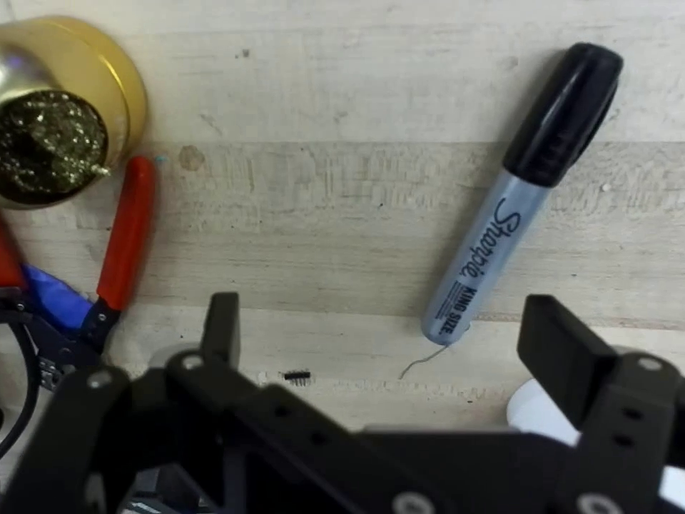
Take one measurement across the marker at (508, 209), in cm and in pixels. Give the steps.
Real size ≈ 14.1 cm
Opposite edges: (429, 340), (607, 48)
Apparent size = √((607 - 429)² + (340 - 48)²) = 342 px
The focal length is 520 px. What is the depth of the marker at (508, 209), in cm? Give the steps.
Depth = focal length · real size / apparent size = 520 · 14.1 / 342 = 21.4 cm
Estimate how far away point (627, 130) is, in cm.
20.7
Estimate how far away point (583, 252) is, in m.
0.236
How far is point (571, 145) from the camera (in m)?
0.192
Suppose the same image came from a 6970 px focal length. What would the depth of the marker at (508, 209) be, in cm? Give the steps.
Depth = focal length · real size / apparent size = 6970 · 14.1 / 342 = 287.4 cm
